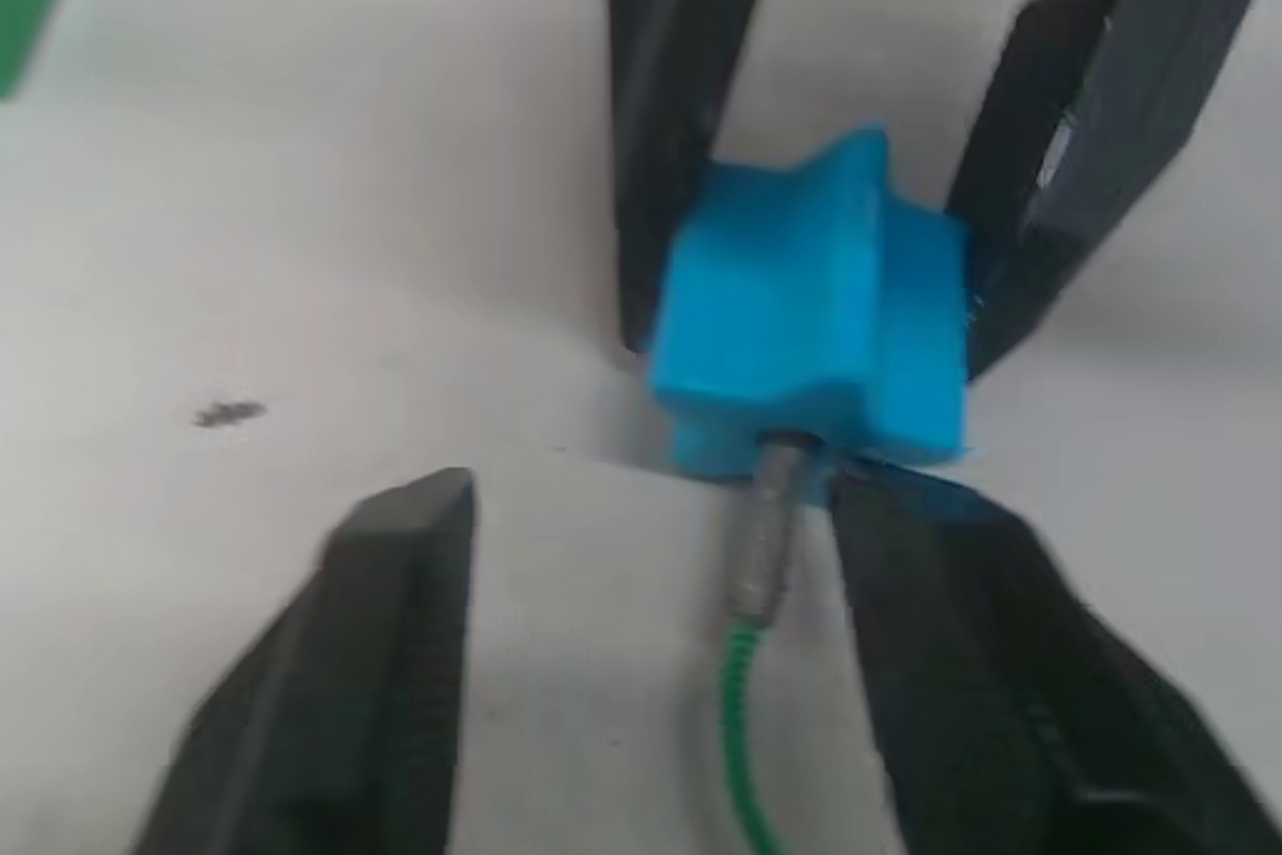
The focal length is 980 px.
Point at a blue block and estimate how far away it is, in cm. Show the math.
Position in the image: (811, 301)
Edges: (662, 312), (965, 292)
Size in pixels = sqrt((965 - 662)^2 + (312 - 292)^2) = 304 px
Physical size: about 3.2 cm
Distance = focal length * physical size / size in pixels = 980 * 3.2 / 304 = 10.3 cm
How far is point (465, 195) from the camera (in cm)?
12.9
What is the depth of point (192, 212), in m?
0.125
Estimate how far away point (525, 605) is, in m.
0.106
